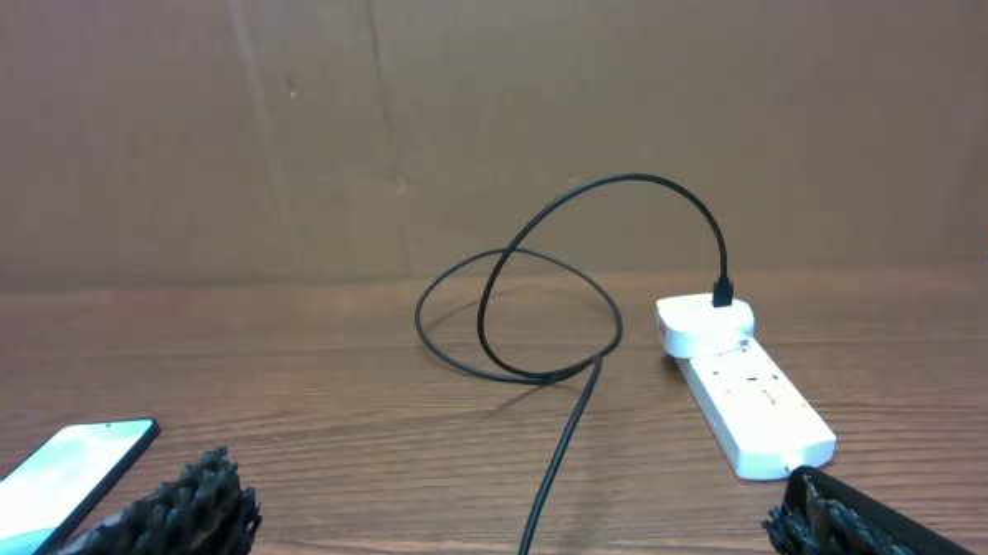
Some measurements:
From the hand's current position, the phone is to the left.
The axial distance from the jaws to the phone is 19.6 cm.
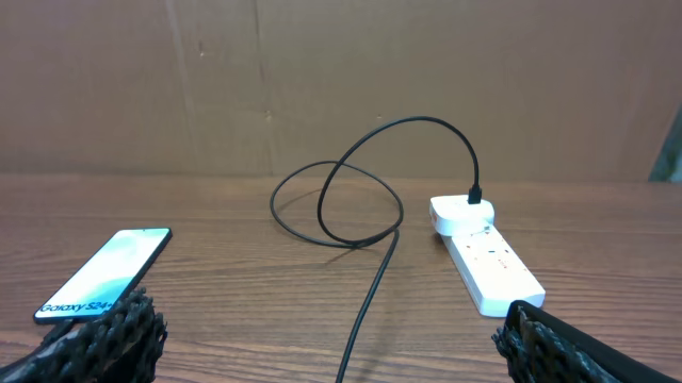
From the hand's current position, the small elongated white power strip is to the right.
The axial distance from the jaws to the phone is 23.6 cm.
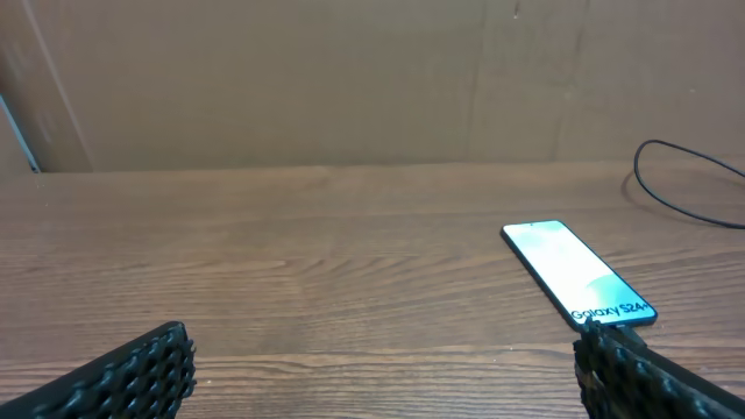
From the hand's current position, the phone is to the right.
The axial distance from the jaws to the phone is 20.7 cm.
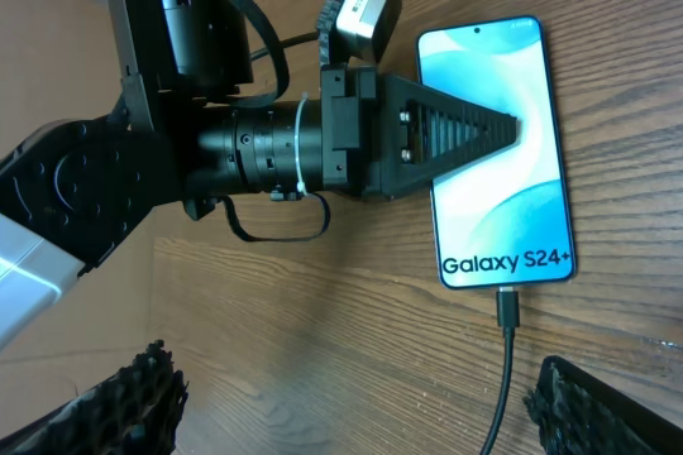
From the hand's current position, the phone is to the right.
The axial distance from the jaws to the phone is 15.7 cm.
